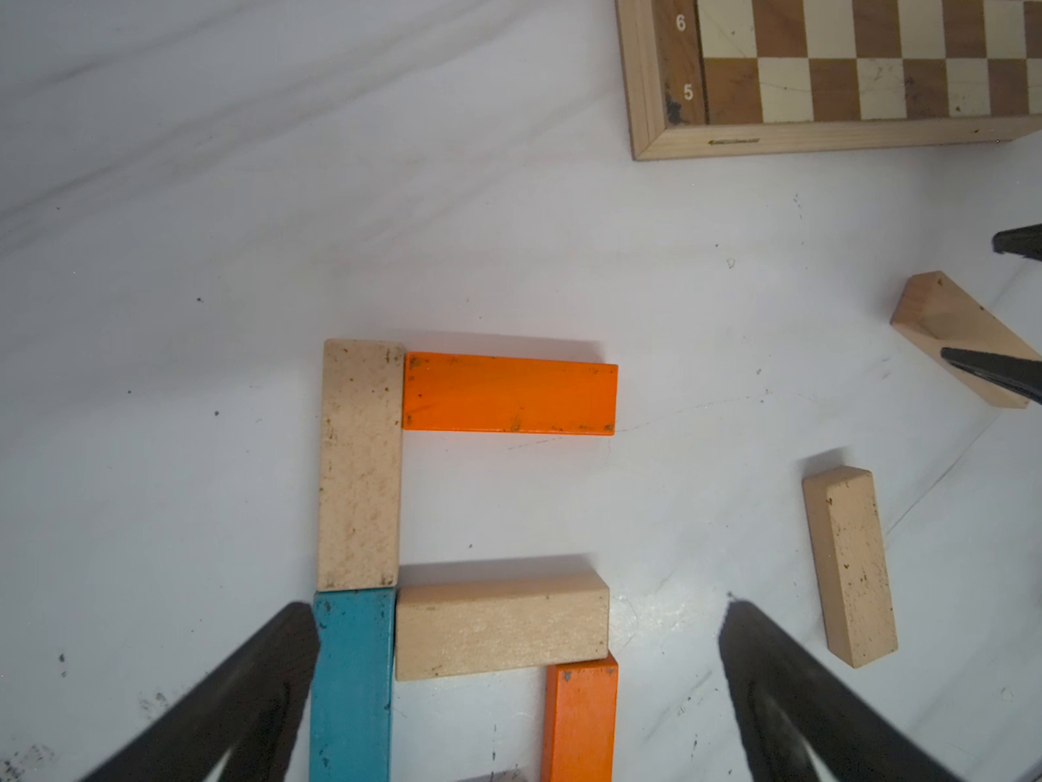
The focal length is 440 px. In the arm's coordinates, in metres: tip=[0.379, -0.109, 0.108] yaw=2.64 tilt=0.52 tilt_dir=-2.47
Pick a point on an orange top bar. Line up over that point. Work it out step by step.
Orange top bar: pixel (508, 392)
Going straight down, the gripper lands at: (474, 506)
Gap right in the image ≈ 0.013 m
Gap up in the image ≈ 0.047 m
Image right, in the arm's axes = (cos(yaw), sin(yaw)) = (cos(2.64), sin(2.64)) = (-0.877, 0.481)
Image up, in the arm's axes = (-sin(yaw), cos(yaw)) = (-0.481, -0.877)
Move = gap right * image right + gap up * image up = 0.013 * (-0.877, 0.481) + 0.047 * (-0.481, -0.877) = (-0.034, -0.035) m
Goal = tip + move = (0.379, -0.109) + (-0.034, -0.035) = (0.345, -0.144) m
Distance to move = sqrt((-0.034)^2 + (-0.035)^2) = 0.049 m
Lined up before the move (within 0.02 m)? 0.049 >= 0.02, so no
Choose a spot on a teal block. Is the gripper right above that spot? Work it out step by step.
Teal block: pixel (352, 682)
Going straight down, the gripper lands at: (474, 506)
Gap right in the image ≈ -0.048 m
Gap up in the image ≈ -0.056 m
Image right, in the arm's axes = (cos(yaw), sin(yaw)) = (cos(2.64), sin(2.64)) = (-0.877, 0.481)
Image up, in the arm's axes = (-sin(yaw), cos(yaw)) = (-0.481, -0.877)
Move = gap right * image right + gap up * image up = -0.048 * (-0.877, 0.481) + (-0.056) * (-0.481, -0.877) = (0.069, 0.026) m
Goal = tip + move = (0.379, -0.109) + (0.069, 0.026) = (0.448, -0.083) m
Distance to move = sqrt(0.069^2 + 0.026^2) = 0.074 m
Lined up (within 0.02 m)? 0.074 >= 0.02, so no
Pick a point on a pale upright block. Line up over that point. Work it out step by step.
Pale upright block: pixel (359, 464)
Going straight down, the gripper lands at: (474, 506)
Gap right in the image ≈ -0.045 m
Gap up in the image ≈ 0.022 m
Image right, in the arm's axes = (cos(yaw), sin(yaw)) = (cos(2.64), sin(2.64)) = (-0.877, 0.481)
Image up, in the arm's axes = (-sin(yaw), cos(yaw)) = (-0.481, -0.877)
Move = gap right * image right + gap up * image up = -0.045 * (-0.877, 0.481) + 0.022 * (-0.481, -0.877) = (0.029, -0.041) m
Goal = tip + move = (0.379, -0.109) + (0.029, -0.041) = (0.408, -0.150) m
Distance to move = sqrt(0.029^2 + (-0.041)^2) = 0.050 m
Lined up before the move (within 0.02 m)? 0.050 >= 0.02, so no
